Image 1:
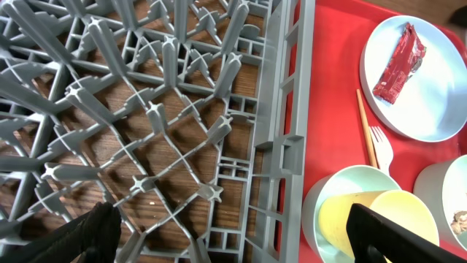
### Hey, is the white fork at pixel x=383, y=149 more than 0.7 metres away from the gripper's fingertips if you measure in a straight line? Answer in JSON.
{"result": false}

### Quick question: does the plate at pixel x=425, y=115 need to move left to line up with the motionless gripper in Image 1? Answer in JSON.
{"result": true}

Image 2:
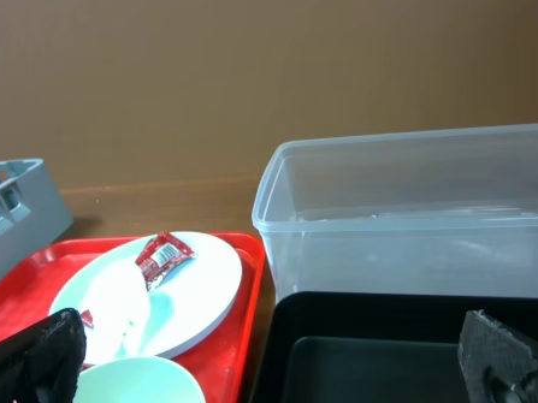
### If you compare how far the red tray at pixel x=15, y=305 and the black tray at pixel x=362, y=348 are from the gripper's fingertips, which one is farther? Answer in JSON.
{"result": "red tray"}

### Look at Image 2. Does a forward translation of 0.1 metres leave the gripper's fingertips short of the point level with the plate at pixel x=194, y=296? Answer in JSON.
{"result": true}

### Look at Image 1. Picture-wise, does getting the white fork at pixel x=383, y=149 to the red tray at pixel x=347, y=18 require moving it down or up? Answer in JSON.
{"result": "up"}

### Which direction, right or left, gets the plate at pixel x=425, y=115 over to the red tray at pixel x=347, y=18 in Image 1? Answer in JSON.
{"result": "left"}

